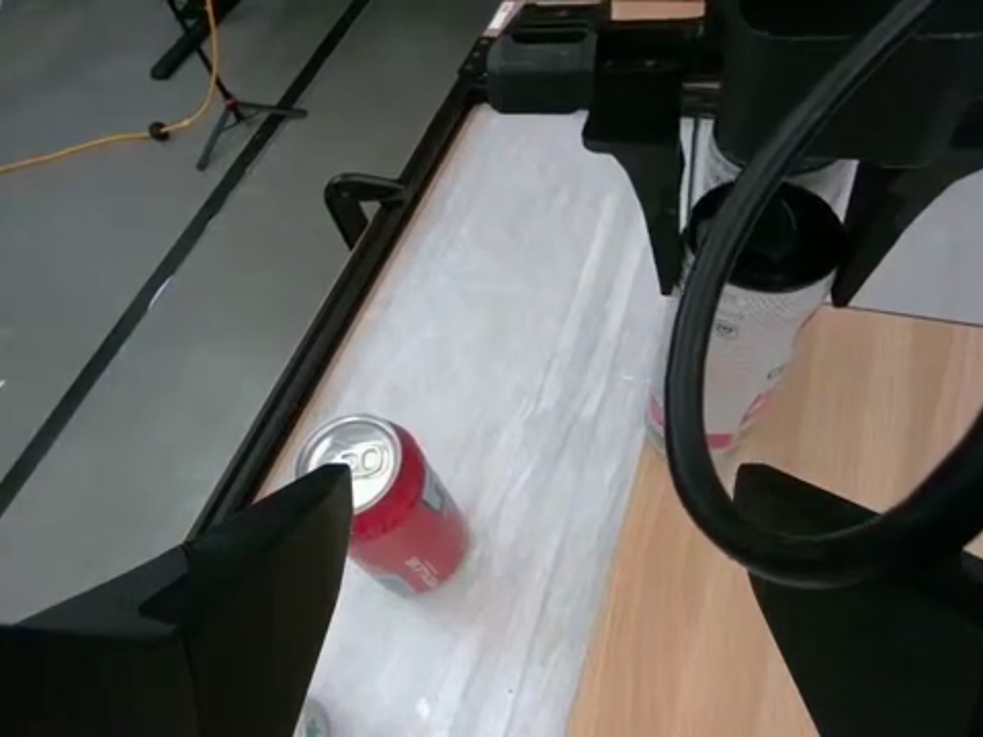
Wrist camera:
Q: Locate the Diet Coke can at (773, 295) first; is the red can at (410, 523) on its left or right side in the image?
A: left
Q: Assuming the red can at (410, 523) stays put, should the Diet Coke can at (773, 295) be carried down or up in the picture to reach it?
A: down
